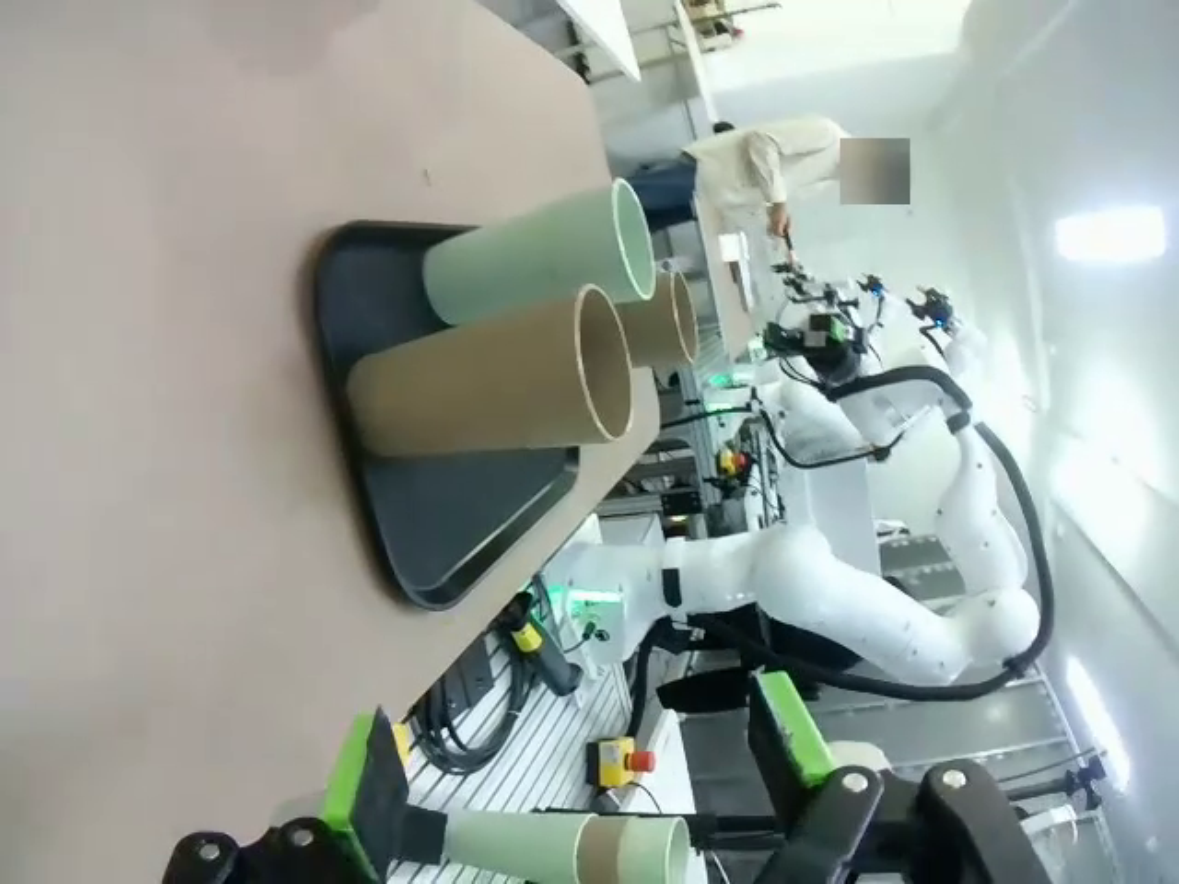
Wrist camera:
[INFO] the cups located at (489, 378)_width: 7.1 centimetres.
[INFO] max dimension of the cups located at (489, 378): 16.6 centimetres.
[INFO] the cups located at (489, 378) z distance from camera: 33.3 centimetres.
